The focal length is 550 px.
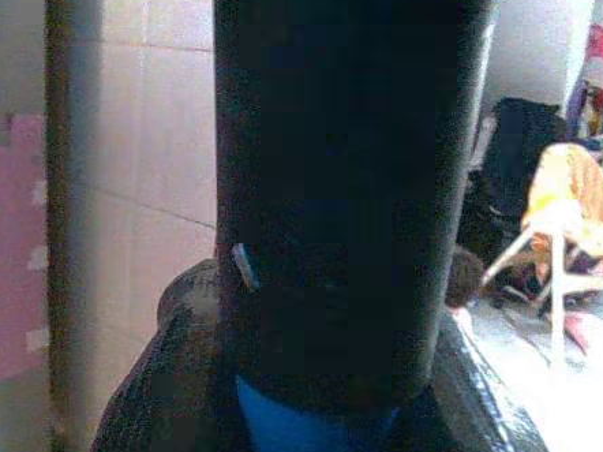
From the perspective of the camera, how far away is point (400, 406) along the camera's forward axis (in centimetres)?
6.0

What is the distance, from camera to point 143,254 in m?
0.87

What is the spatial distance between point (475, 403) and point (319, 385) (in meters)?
0.02

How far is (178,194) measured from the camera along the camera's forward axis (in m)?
0.81

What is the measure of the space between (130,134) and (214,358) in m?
0.84

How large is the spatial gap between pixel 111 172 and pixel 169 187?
134mm

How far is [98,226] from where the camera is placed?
3.030 feet

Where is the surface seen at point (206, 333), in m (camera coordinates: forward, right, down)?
(0.067, -0.012, 0.013)

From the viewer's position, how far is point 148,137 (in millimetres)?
828

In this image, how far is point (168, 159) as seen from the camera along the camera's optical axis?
81.2cm

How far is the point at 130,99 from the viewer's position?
0.84m

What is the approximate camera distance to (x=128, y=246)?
88.8 cm

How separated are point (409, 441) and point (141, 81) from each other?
835 mm

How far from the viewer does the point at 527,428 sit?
2.45 inches

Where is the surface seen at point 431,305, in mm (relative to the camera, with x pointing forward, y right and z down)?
(58, 13, 8)

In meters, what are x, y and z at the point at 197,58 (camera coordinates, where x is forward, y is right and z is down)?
(0.760, -0.143, -0.227)
